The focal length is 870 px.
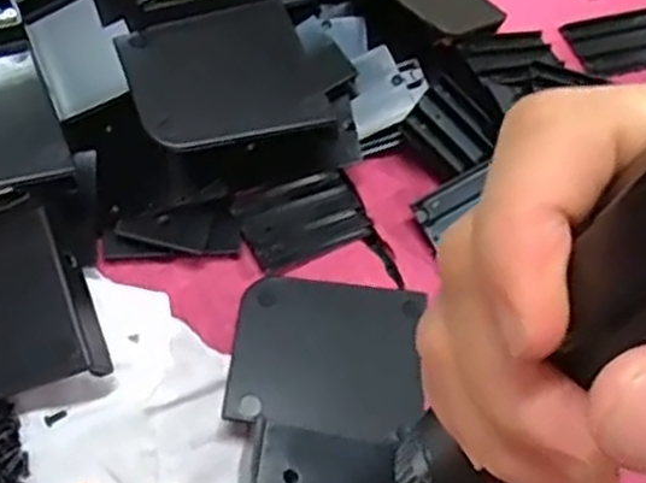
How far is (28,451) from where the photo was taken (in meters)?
0.297

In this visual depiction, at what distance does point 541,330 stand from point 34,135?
22.7cm

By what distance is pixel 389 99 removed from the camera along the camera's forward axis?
14.98 inches

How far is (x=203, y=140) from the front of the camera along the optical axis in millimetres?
321

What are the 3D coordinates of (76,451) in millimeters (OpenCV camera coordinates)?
(-87, 74, 301)

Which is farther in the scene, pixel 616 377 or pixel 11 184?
pixel 11 184

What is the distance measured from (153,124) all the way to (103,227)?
5.0 centimetres

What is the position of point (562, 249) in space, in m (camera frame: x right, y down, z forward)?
(0.037, 0.001, 0.140)

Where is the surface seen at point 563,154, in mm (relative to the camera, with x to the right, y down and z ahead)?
(38, -14, 142)

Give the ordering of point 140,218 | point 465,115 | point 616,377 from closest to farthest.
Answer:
point 616,377 → point 140,218 → point 465,115

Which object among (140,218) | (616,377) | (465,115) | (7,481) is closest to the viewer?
(616,377)

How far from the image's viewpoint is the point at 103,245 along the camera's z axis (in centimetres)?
34.1

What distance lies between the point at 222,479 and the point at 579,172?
202 mm

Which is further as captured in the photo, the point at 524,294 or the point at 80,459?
the point at 80,459

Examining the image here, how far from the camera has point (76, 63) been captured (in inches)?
14.71

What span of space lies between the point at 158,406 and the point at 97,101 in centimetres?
13.7

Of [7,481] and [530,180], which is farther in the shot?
[7,481]

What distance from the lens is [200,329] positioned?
335 millimetres

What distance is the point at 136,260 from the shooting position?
1.125ft

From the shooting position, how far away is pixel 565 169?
14.1 cm

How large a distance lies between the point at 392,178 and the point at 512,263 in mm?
248

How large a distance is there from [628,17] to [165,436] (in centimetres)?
31.7

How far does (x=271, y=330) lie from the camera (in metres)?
0.320
